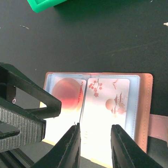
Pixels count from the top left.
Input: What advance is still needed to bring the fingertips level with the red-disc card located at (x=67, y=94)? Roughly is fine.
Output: About 9cm.
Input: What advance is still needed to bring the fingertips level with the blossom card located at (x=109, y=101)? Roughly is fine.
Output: About 6cm.
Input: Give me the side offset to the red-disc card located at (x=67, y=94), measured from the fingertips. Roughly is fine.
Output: 4cm to the left.
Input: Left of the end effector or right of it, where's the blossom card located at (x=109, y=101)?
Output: Right.
